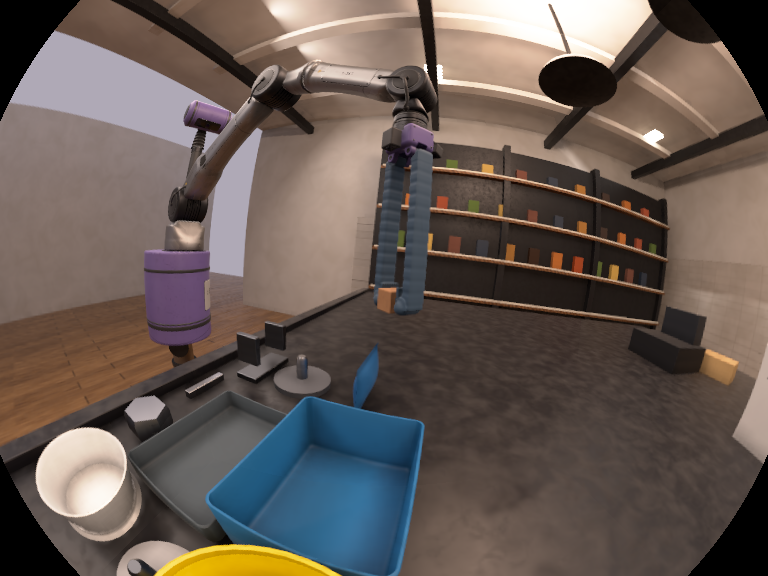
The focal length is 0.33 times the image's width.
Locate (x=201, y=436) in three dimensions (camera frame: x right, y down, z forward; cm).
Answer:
(-24.4, 19.8, 23.3)

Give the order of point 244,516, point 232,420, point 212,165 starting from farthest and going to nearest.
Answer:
point 212,165, point 232,420, point 244,516

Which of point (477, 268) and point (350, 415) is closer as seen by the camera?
point (350, 415)

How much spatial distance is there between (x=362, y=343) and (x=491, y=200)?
2581 millimetres

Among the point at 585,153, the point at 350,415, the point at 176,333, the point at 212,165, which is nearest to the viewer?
the point at 350,415

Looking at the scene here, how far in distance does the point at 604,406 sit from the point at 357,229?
11.196ft

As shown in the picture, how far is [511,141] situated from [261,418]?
4000 mm

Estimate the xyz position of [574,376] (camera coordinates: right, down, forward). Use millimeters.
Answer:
(516, 240, 517)

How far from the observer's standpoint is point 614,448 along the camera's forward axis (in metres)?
0.23

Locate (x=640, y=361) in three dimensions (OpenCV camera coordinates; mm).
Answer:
(973, 279, 570)

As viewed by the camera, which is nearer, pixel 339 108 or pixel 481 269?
pixel 481 269

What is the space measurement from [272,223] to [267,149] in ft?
4.62

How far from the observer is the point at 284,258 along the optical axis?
3811 millimetres

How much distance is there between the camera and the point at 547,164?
2.38 meters

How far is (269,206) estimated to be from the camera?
377.0 cm

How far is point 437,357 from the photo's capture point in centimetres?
63.9

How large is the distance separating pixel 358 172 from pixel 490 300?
2.52 metres

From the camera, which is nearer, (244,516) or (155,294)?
(244,516)

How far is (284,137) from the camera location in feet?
11.74

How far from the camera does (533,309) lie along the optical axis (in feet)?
8.36

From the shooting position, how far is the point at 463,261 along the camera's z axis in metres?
2.76

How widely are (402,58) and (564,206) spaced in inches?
98.41

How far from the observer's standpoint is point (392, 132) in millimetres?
369
